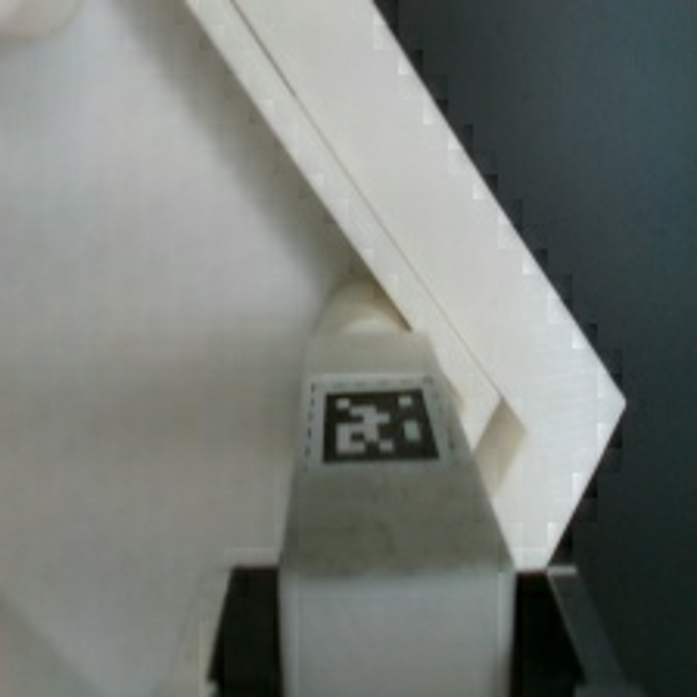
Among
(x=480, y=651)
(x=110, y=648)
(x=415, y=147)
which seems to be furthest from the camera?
(x=110, y=648)

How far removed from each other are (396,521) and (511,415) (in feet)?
0.247

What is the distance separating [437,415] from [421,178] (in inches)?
1.72

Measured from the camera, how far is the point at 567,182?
15.1cm

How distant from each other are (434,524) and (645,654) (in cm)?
15.2

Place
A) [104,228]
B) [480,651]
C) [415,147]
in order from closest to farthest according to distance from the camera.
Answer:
[480,651] < [415,147] < [104,228]

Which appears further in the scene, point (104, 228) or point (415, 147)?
point (104, 228)

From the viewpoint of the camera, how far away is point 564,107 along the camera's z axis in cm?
14.8

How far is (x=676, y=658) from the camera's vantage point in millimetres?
178

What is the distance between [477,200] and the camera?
0.121 metres

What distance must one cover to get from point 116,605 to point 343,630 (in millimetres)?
126

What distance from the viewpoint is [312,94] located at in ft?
0.377

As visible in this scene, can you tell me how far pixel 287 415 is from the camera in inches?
6.01

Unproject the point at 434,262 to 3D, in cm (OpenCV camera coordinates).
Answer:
(2.0, -1.1, 12.3)

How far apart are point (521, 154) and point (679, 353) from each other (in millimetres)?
67

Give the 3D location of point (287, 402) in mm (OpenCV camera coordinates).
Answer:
(-20, 10, 152)

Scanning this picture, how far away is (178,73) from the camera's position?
136 millimetres

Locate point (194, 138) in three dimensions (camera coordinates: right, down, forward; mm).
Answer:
(-45, -32, 139)

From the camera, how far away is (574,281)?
0.156 metres

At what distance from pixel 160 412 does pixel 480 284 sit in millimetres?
97

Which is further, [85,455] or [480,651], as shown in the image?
[85,455]

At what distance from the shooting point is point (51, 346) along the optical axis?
14.6cm

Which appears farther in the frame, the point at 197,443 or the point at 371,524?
the point at 197,443
